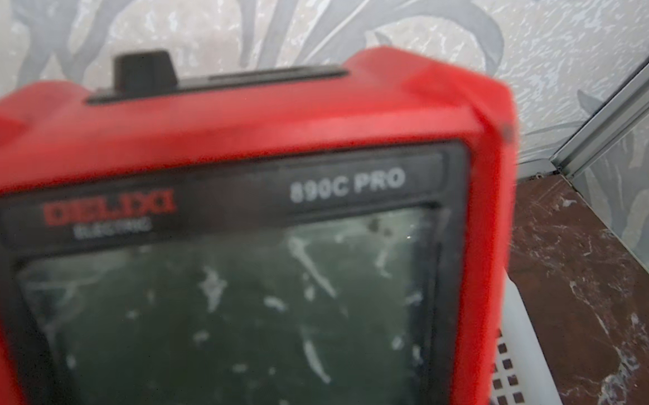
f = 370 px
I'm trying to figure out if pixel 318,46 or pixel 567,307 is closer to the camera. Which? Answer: pixel 318,46
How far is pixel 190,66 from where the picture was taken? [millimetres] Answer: roughly 255 mm
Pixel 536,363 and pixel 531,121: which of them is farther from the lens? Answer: pixel 531,121
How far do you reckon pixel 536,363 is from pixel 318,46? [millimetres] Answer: roughly 270 mm
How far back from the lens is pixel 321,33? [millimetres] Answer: roughly 285 mm
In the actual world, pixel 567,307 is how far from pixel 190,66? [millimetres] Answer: roughly 466 mm
